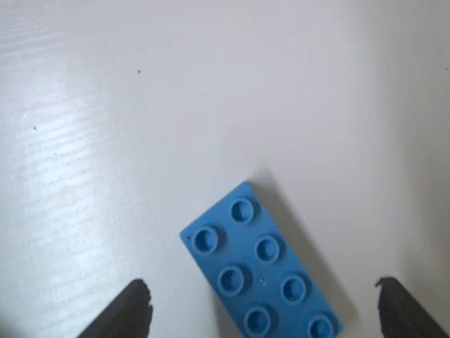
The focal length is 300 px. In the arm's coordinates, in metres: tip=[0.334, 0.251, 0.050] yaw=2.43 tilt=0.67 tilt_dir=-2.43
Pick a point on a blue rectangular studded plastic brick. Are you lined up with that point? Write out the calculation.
Blue rectangular studded plastic brick: at (282, 313)
Going straight down, the gripper lands at: (252, 281)
Offset right in the picture ≈ 0.011 m
Offset up in the picture ≈ -0.011 m
Picture right, in the arm's axes = (cos(yaw), sin(yaw)) = (cos(2.43), sin(2.43)) = (-0.757, 0.653)
Picture up, in the arm's axes = (-sin(yaw), cos(yaw)) = (-0.653, -0.757)
Move = offset right × picture right + offset up × picture up = 0.011 × (-0.757, 0.653) + (-0.011) × (-0.653, -0.757) = (-0.001, 0.016) m
Target = tip + move = (0.334, 0.251) + (-0.001, 0.016) = (0.333, 0.267) m
Length of the move = √((-0.001)² + 0.016²) = 0.016 m
Lined up (within 0.02 m)? 0.016 < 0.02, so yes
